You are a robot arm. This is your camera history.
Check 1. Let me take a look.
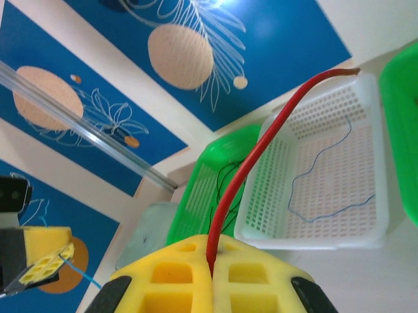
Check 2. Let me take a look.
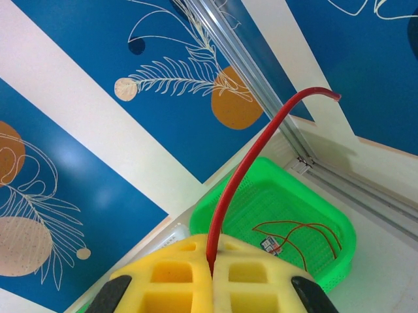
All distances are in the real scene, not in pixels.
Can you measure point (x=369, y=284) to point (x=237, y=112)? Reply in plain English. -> About 17.4 inches, straight-line.
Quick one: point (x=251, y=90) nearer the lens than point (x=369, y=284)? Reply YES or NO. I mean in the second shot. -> NO.
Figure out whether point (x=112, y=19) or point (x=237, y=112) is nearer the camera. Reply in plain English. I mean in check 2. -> I'd say point (x=112, y=19).
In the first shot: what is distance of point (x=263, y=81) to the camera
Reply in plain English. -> Roughly 24.2 inches from the viewpoint.
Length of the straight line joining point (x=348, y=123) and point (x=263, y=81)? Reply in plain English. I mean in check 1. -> I'd say 8.4 inches.
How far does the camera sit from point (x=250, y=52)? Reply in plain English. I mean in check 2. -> 22.2 inches or so.
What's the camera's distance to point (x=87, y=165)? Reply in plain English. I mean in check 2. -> 23.5 inches, roughly.
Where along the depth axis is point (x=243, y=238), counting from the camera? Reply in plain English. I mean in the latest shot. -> That's 24.8 inches.
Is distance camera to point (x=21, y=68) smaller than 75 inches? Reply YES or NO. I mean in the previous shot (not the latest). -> YES.
